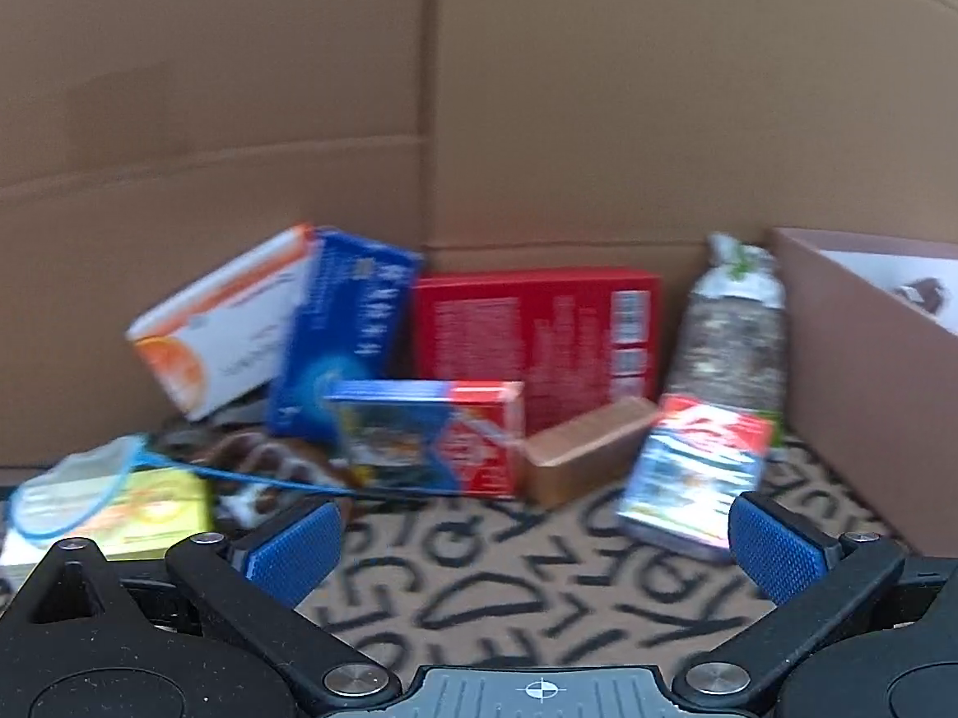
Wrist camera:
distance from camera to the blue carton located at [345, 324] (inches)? approximately 11.8 inches
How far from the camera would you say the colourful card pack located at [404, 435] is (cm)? approximately 29.2 centimeters
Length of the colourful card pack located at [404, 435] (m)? approximately 0.090 meters
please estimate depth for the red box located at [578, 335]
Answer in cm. approximately 33.1 centimeters
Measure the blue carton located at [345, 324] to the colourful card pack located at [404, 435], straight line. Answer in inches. approximately 2.5 inches
